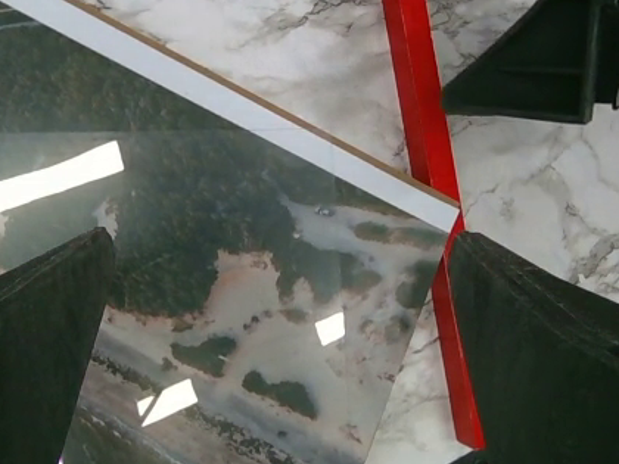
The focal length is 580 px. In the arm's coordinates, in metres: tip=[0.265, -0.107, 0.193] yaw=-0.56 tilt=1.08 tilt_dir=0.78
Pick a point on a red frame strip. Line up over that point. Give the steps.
Red frame strip: at (429, 168)
Where the gripper would land: (169, 259)
Offset right in the picture: about 0.156 m
Offset up in the picture: about 0.056 m
Picture right, in the arm's axes = (cos(yaw), sin(yaw)) = (cos(-0.56), sin(-0.56)) = (0.847, -0.531)
Picture up, in the arm's axes = (-sin(yaw), cos(yaw)) = (0.531, 0.847)
Move = offset right * picture right + offset up * picture up = 0.156 * (0.847, -0.531) + 0.056 * (0.531, 0.847) = (0.162, -0.035) m
Target = tip + move = (0.265, -0.107) + (0.162, -0.035) = (0.427, -0.142) m
Distance to move = sqrt(0.162^2 + (-0.035)^2) = 0.166 m
Lined up before the move (within 0.02 m)? 0.166 >= 0.02, so no
